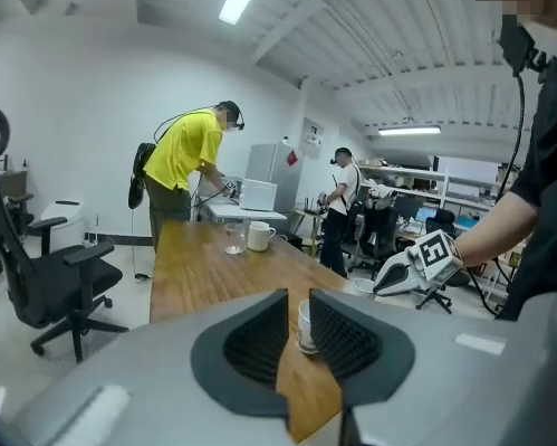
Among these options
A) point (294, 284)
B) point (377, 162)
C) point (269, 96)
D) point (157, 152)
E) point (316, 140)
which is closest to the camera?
point (294, 284)

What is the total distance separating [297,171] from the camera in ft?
6.76

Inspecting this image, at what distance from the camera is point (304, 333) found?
28.0 centimetres

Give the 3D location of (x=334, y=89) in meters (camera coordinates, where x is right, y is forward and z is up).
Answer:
(0.929, 2.281, 2.288)

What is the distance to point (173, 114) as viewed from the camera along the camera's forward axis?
1.56 metres

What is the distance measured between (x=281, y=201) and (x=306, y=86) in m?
1.91

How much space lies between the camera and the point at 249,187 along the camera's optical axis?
1352mm

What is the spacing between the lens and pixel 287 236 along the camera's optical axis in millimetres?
1829

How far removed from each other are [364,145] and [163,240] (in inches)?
165.66

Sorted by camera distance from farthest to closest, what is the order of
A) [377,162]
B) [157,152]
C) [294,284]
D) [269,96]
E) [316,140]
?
[377,162]
[316,140]
[269,96]
[157,152]
[294,284]

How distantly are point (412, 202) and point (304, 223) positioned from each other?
1.84 metres

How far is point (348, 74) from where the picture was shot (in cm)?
178.1

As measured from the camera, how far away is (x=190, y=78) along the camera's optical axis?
1.48 meters

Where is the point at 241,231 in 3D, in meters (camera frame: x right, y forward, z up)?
(-0.138, 0.629, -0.034)

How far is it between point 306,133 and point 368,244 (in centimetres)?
185.8

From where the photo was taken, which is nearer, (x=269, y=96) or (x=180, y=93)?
(x=180, y=93)

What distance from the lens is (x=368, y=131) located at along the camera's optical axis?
322.1 cm

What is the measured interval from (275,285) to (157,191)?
97.3cm

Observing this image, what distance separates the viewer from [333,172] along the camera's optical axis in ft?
9.56

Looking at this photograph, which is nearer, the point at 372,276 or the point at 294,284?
the point at 294,284

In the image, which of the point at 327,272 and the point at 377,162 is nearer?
the point at 327,272

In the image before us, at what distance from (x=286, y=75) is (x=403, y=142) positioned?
2869 millimetres

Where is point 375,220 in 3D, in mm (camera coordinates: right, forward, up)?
(1199, 1890, 9)
